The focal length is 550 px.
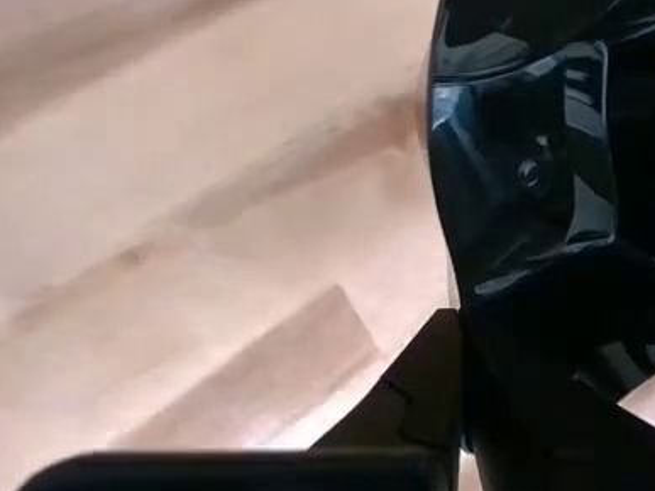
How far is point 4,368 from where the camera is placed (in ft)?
0.497

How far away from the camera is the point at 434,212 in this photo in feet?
0.625

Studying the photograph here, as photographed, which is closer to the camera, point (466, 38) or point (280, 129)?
point (466, 38)

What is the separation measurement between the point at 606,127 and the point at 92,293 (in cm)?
13.4

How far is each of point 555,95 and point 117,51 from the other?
100 millimetres

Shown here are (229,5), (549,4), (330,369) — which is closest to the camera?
(549,4)

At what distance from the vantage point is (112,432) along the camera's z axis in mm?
172

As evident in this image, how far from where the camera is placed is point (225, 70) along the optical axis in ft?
0.472

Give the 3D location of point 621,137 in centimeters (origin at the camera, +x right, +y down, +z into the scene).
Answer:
(6.6, -2.4, 11.4)

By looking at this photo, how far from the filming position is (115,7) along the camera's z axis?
0.129 metres

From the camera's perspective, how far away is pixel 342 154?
0.167m

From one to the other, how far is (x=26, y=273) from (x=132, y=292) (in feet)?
0.081

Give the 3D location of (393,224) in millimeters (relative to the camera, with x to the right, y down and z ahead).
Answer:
(23, -7, 185)

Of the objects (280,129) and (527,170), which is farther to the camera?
(280,129)

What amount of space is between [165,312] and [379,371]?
0.277 feet

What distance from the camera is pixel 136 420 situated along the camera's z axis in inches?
6.81

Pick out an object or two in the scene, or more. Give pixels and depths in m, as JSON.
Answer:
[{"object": "glossy black wavy-edged plate", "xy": [606, 132], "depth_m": 0.114}]

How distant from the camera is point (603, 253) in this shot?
0.120m
